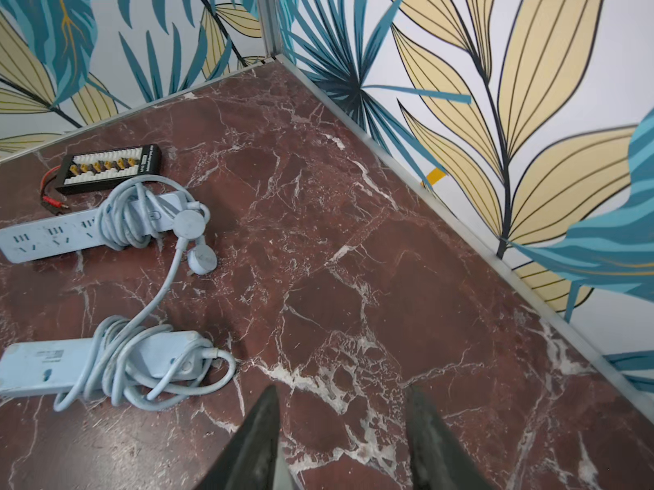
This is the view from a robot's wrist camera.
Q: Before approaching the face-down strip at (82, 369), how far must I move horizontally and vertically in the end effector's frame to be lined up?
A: 25.0 cm left and 13.4 cm down
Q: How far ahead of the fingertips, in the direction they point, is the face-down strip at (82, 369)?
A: 12.0 cm
